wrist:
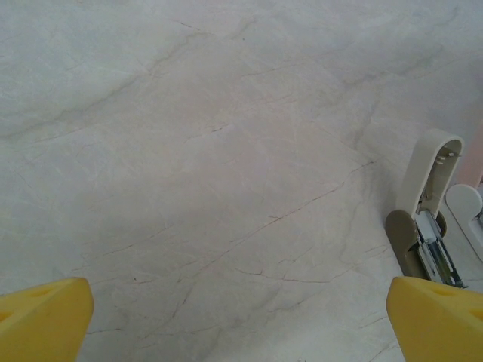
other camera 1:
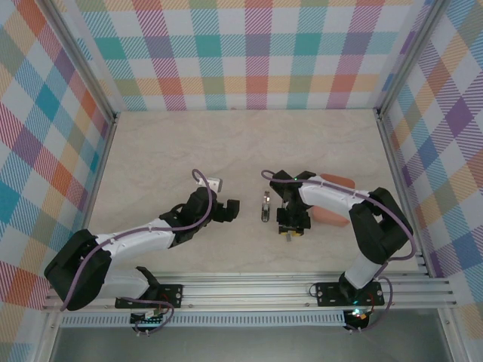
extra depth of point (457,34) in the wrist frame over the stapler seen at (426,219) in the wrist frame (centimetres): 15
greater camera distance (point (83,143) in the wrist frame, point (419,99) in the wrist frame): point (419,99) in the wrist frame
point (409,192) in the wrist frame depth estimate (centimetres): 19
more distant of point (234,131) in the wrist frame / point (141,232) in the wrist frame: point (234,131) in the wrist frame
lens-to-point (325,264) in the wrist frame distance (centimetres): 19
